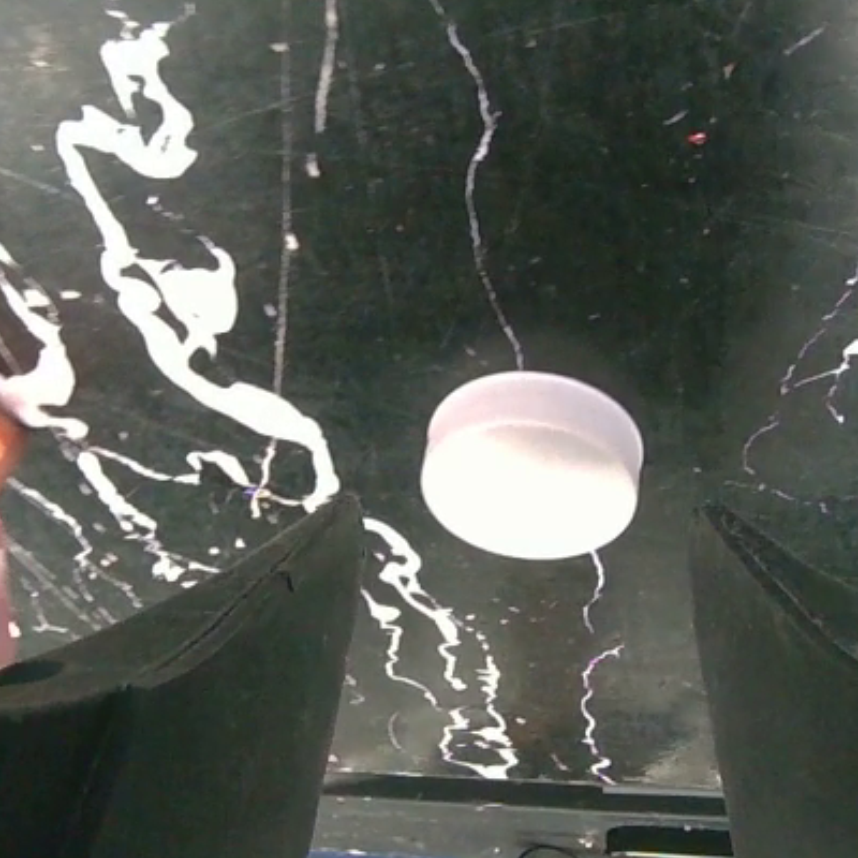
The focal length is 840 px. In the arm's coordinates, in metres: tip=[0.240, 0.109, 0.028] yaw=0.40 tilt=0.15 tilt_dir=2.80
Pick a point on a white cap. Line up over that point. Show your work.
White cap: pixel (533, 455)
Going straight down, the gripper lands at: (524, 505)
Gap right in the image ≈ 0.002 m
Gap up in the image ≈ 0.012 m
Image right, in the arm's axes = (cos(yaw), sin(yaw)) = (cos(0.40), sin(0.40)) = (0.921, 0.389)
Image up, in the arm's axes = (-sin(yaw), cos(yaw)) = (-0.389, 0.921)
Move = gap right × image right + gap up × image up = 0.002 × (0.921, 0.389) + 0.012 × (-0.389, 0.921) = (-0.003, 0.012) m
Target = tip + move = (0.240, 0.109) + (-0.003, 0.012) = (0.237, 0.121) m
Length of the move = √((-0.003)² + 0.012²) = 0.012 m
Lined up before moving (within 0.02 m)? 0.012 < 0.02, so yes
